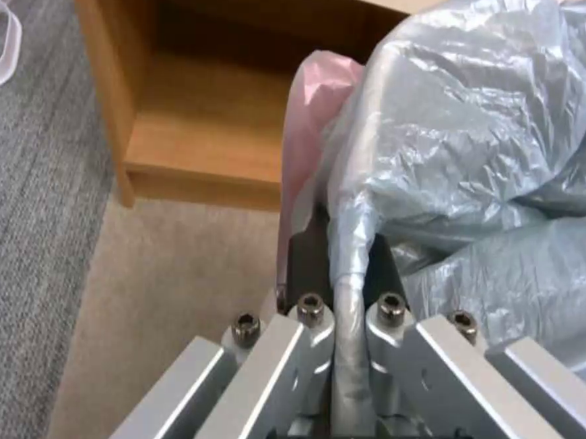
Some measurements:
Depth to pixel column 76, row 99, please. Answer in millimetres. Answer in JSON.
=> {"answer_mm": 531}
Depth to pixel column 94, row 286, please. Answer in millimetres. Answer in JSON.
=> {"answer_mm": 405}
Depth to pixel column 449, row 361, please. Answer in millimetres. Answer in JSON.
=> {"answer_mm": 70}
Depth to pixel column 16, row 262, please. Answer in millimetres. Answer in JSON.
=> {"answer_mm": 398}
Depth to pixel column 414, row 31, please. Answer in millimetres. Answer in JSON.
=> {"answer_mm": 113}
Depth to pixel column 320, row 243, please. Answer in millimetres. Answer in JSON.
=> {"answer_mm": 124}
